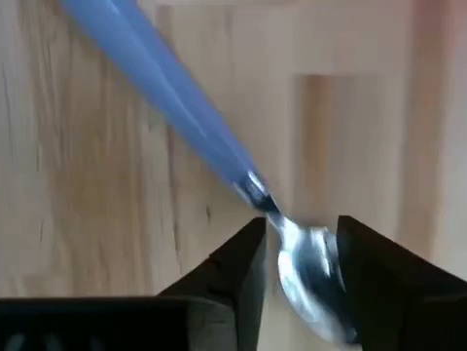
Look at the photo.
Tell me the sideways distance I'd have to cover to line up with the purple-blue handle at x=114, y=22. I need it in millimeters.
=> left by 66 millimeters
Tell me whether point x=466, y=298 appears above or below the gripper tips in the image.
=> below
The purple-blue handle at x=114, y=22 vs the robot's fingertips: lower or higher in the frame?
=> higher
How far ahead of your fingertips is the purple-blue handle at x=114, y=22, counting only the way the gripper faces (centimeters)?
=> 2.3 centimeters
